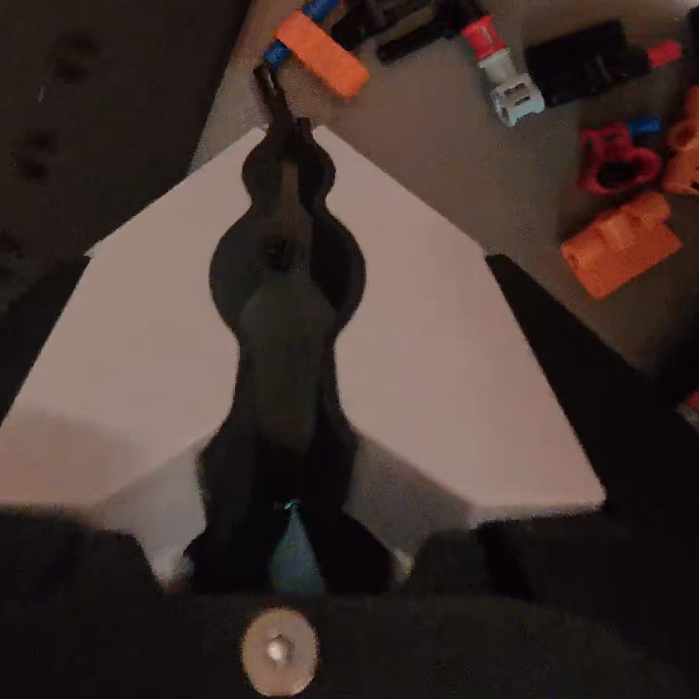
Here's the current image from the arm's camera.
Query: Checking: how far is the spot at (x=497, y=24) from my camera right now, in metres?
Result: The spot at (x=497, y=24) sits about 0.147 metres away.
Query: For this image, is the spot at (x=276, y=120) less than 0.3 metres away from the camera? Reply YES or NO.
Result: YES
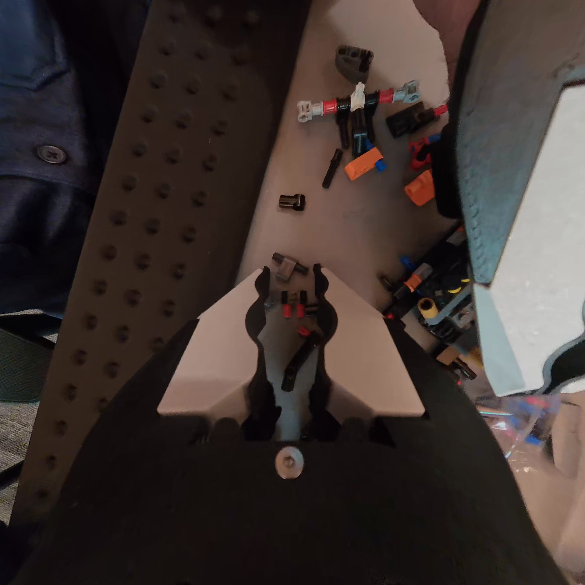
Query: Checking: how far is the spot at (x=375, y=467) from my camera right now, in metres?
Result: The spot at (x=375, y=467) sits about 0.049 metres away.
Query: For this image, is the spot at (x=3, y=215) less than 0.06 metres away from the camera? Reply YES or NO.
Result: NO
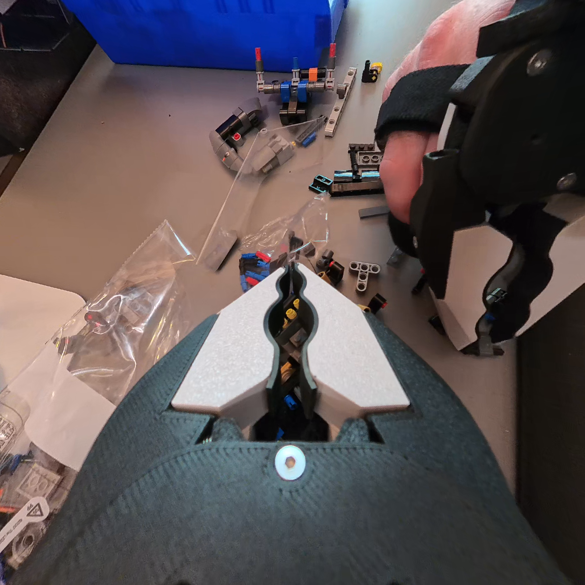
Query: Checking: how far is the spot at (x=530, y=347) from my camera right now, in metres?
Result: The spot at (x=530, y=347) sits about 0.157 metres away.
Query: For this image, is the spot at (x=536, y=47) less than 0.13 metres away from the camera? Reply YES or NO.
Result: YES
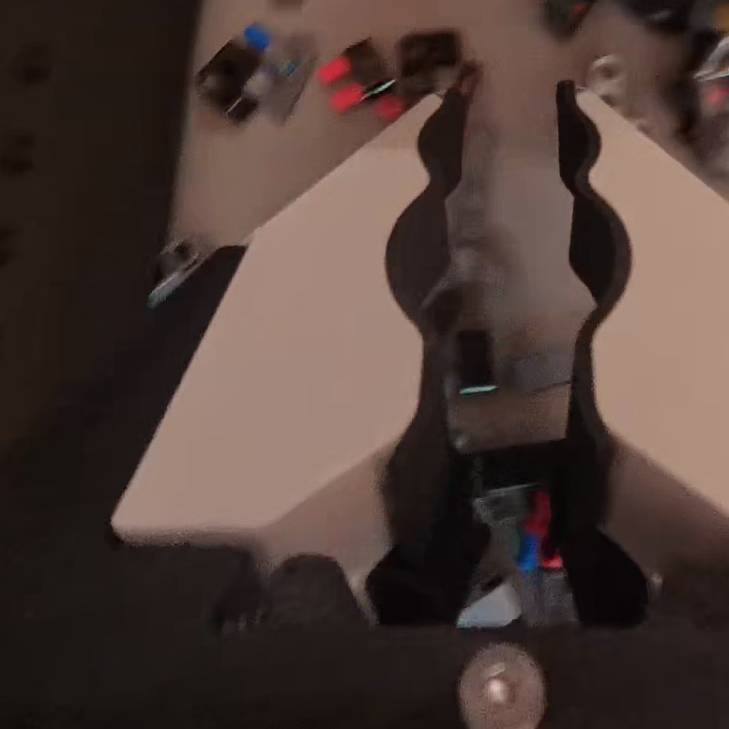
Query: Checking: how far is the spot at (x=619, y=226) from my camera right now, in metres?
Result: The spot at (x=619, y=226) sits about 0.092 metres away.
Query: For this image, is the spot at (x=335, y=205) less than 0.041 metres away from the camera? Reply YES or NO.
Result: NO
